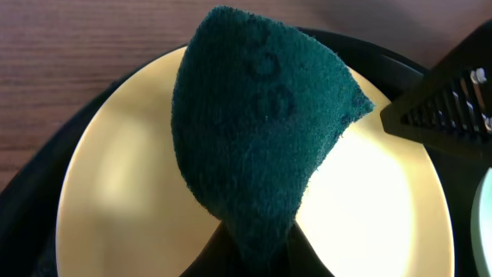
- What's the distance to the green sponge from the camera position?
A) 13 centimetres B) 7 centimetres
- B)
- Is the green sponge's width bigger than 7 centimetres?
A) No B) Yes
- A)
